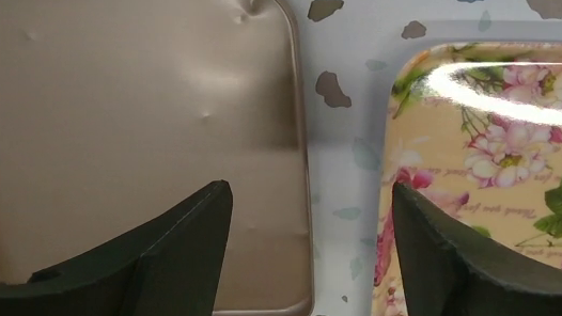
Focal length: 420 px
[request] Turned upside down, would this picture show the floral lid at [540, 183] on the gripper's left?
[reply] yes
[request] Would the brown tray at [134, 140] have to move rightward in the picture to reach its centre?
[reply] yes
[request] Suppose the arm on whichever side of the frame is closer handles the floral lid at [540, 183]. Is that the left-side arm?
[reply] no
